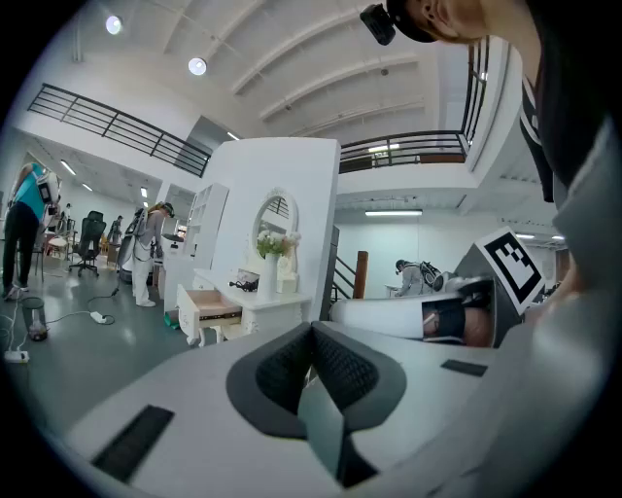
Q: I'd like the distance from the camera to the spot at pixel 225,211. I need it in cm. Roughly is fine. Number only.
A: 188
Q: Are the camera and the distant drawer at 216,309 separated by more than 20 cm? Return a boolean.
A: True
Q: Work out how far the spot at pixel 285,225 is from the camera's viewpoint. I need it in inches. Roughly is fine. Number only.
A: 46
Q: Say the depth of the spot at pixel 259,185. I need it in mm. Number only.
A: 1514
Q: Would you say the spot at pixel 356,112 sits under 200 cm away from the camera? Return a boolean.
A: False
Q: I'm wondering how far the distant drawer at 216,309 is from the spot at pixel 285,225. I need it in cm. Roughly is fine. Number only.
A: 79
